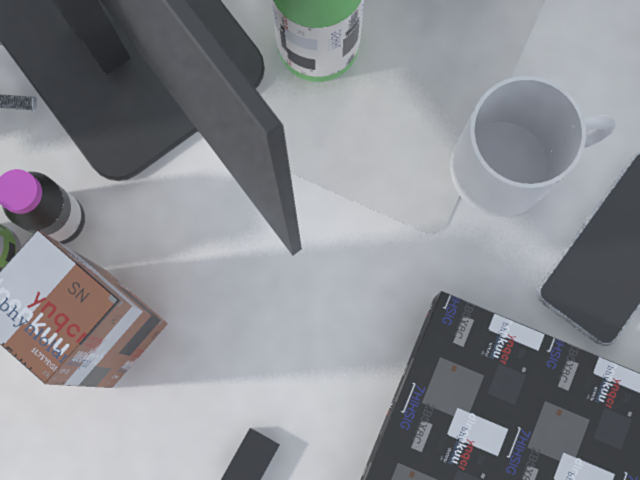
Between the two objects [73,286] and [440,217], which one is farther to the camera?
[440,217]

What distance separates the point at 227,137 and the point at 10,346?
0.663 ft

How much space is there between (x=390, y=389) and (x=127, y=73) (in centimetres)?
34.0

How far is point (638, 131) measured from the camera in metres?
0.837

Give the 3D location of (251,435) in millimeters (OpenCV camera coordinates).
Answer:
(-54, 153, 784)

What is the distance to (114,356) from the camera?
2.381 ft

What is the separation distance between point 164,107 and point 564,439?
41.3 cm

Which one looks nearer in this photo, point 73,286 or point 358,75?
point 73,286

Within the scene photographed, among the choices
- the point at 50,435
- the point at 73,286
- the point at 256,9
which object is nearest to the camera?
the point at 73,286

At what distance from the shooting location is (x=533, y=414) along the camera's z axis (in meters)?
0.746

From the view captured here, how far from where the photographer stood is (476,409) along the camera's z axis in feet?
2.449

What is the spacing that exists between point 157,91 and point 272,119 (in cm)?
47.4

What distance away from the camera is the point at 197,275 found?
82.0cm

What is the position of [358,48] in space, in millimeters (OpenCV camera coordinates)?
(32, -160, 836)

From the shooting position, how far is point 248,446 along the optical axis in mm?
782

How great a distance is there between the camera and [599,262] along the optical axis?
31.95 inches

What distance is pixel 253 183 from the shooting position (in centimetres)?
58.1

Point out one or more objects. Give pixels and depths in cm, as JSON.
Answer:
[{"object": "bottle", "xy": [40, 205], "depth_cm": 72.8}]
